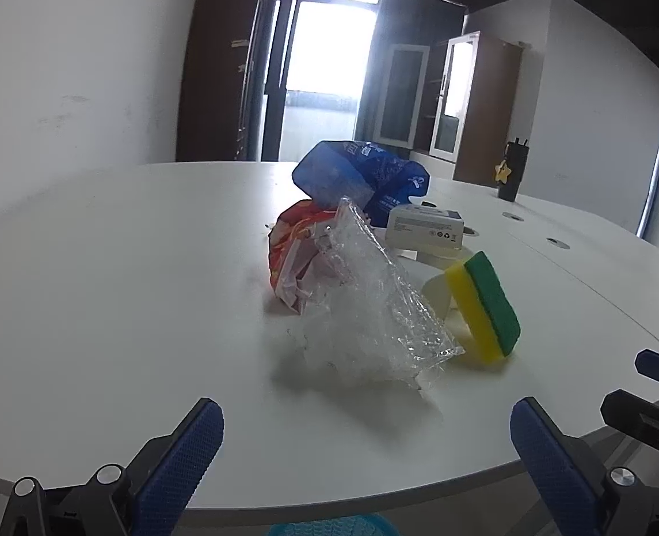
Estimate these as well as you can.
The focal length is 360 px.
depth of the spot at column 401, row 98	308.8 centimeters.
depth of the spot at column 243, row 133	268.5 centimeters.
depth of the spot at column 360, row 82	317.6 centimeters.
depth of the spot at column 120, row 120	126.7 centimeters.
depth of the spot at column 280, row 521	15.5 centimeters.
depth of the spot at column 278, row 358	26.7 centimeters.
